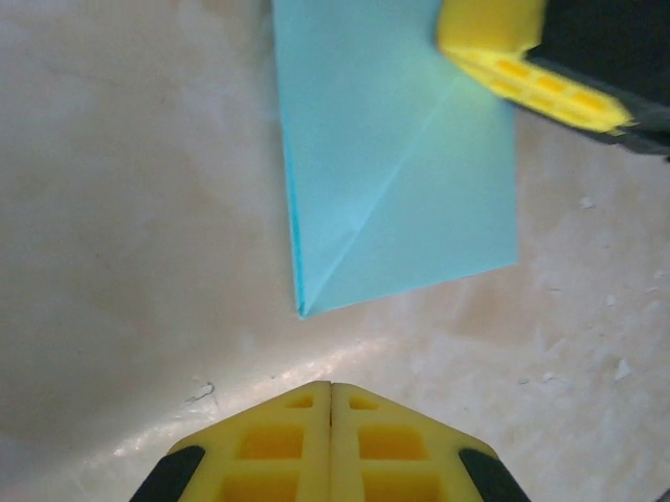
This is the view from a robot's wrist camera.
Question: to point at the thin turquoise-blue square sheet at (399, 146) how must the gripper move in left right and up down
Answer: Right by 22 millimeters, then up by 45 millimeters.

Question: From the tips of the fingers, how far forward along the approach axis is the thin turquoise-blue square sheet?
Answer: 67 millimeters.

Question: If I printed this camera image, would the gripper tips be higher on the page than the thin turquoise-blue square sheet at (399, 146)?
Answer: No.

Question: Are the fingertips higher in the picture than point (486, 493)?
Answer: Yes.

